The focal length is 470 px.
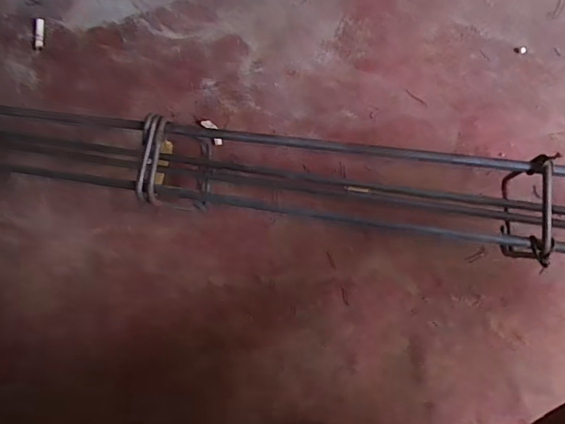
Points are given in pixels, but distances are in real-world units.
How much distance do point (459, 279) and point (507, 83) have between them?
0.658 ft

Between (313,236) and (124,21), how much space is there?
33.3 centimetres

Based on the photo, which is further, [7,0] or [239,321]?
[7,0]

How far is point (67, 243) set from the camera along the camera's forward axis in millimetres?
538

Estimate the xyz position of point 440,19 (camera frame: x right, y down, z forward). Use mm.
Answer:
(163, -200, 482)

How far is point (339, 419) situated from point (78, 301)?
0.997 feet

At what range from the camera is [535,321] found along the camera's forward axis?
17.20 inches

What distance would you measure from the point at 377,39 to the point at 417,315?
0.288 metres

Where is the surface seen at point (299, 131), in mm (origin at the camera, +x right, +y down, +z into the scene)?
(18, -85, 491)

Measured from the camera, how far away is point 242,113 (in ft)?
1.659

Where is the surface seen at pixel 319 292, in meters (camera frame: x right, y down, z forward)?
(0.038, 0.082, 0.474)

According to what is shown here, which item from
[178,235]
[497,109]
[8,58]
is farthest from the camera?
[8,58]

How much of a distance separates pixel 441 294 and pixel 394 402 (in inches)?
4.52

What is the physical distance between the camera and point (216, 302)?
1.652 feet

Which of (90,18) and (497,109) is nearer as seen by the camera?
(497,109)

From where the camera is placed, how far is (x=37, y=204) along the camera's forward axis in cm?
55.1

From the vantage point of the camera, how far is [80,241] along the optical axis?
53.4 cm

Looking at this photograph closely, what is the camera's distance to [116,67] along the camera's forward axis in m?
0.541

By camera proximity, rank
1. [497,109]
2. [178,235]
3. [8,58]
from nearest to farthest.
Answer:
1. [497,109]
2. [178,235]
3. [8,58]

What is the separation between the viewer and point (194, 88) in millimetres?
516

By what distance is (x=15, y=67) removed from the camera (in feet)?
1.839

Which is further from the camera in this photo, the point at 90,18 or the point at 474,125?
the point at 90,18

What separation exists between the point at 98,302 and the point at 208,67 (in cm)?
28.7
